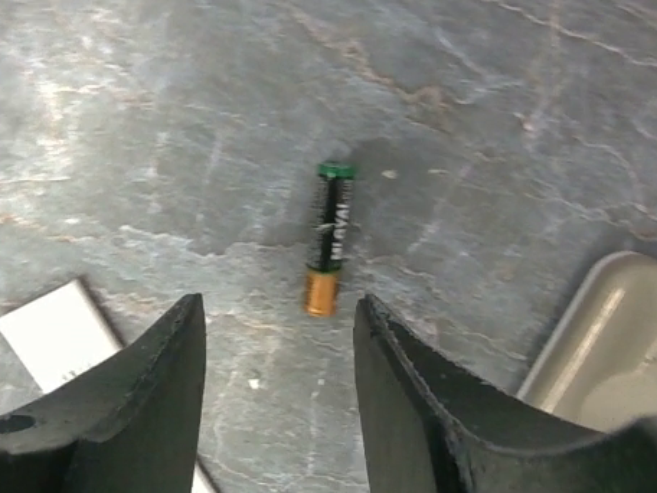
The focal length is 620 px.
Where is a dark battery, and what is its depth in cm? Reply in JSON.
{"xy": [333, 191], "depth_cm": 16.6}
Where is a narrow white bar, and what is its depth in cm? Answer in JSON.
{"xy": [58, 335], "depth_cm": 18.4}
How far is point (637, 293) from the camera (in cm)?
15.7
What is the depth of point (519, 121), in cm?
16.4
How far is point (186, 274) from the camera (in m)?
0.181
